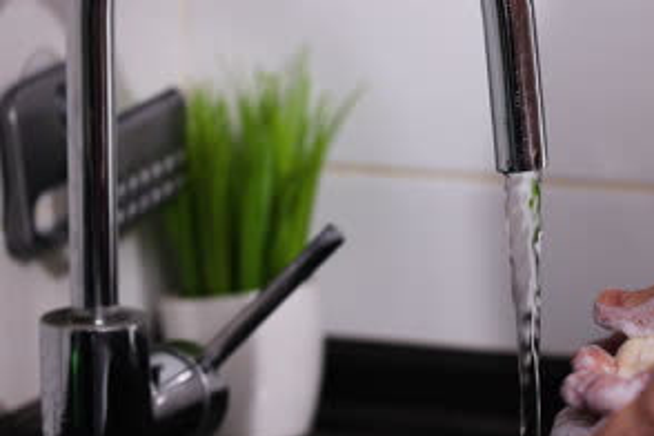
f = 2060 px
The white planter pot at pixel (261, 365) has a depth from the camera of one hundred forty-two centimetres.
Relative to the camera, the point at (250, 23) sits at a depth of one hundred forty-eight centimetres.
In camera coordinates, the green grass plant at pixel (250, 181) has a depth of one hundred forty-two centimetres.
